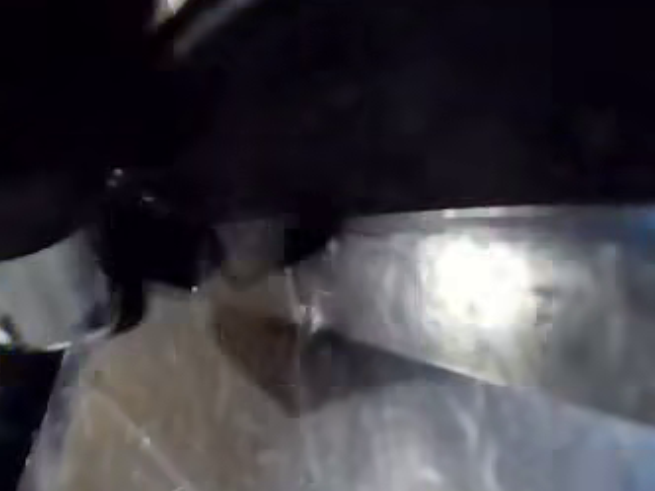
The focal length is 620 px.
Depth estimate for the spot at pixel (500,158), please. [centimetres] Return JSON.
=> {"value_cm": 8.5}
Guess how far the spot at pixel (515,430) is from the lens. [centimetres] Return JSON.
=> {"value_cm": 9.4}
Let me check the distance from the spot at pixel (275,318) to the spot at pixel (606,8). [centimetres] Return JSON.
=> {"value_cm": 7.3}
